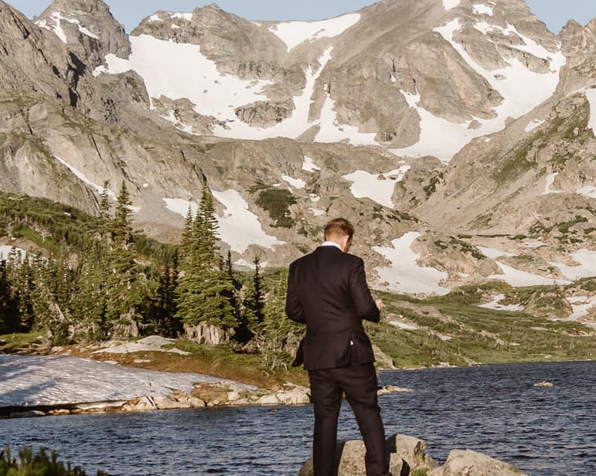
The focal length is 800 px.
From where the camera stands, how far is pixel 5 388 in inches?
3014

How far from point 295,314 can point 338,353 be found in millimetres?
1140

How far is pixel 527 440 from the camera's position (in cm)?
5186

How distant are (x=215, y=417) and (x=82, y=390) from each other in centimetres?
1893

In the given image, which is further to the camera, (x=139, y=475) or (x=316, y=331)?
(x=139, y=475)

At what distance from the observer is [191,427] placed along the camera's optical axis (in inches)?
2296

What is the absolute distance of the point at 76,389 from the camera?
3131 inches

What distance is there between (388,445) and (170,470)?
77.0ft

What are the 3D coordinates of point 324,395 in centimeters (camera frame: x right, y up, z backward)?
(44, -255, -1315)

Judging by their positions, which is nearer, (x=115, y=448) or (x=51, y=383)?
(x=115, y=448)

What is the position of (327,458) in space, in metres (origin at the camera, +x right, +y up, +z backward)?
(0.53, -3.85, -14.20)

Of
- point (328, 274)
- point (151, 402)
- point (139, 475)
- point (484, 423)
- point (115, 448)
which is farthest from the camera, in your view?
point (151, 402)

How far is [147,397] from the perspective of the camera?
78854 millimetres

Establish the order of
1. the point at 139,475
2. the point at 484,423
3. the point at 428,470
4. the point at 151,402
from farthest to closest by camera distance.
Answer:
the point at 151,402
the point at 484,423
the point at 139,475
the point at 428,470

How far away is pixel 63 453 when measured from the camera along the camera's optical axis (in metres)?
45.6

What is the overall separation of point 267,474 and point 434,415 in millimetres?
41977

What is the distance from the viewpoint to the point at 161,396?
80.4 metres

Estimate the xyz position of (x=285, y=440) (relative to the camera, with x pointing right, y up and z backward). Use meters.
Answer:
(-0.69, -12.15, -48.98)

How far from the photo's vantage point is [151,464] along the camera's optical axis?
40277 mm

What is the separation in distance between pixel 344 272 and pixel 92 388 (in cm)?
7225

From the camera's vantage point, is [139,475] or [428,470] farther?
[139,475]

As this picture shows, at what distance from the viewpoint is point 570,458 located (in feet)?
140

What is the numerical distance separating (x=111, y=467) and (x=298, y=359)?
29.5m
